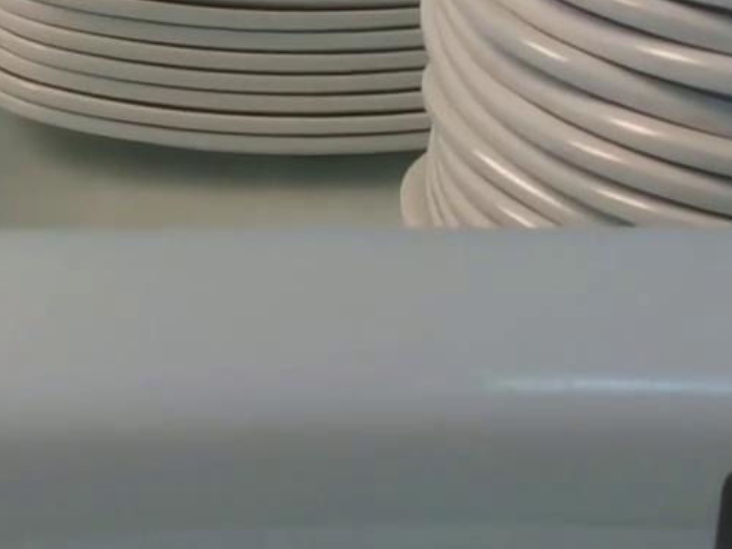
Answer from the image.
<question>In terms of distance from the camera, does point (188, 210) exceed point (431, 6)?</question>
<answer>Yes</answer>
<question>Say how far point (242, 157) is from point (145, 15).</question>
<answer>About 7.0 cm</answer>
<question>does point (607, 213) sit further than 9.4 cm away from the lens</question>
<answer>Yes</answer>
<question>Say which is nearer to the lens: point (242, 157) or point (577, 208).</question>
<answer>Point (577, 208)</answer>
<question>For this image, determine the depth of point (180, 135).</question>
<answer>About 39.6 cm</answer>
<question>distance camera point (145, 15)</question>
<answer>About 36.7 cm</answer>
